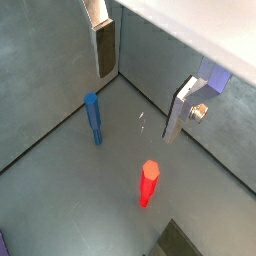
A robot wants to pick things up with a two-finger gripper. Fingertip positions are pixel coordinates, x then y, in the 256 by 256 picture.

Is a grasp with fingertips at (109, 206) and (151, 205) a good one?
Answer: No

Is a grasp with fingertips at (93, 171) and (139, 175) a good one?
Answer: No

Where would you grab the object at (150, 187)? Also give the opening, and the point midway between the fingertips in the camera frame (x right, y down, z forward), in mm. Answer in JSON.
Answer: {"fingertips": [[133, 176], [162, 189]], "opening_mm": 44, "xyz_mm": [34, 59, 229]}

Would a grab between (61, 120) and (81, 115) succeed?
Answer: No

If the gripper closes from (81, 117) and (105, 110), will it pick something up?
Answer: Yes

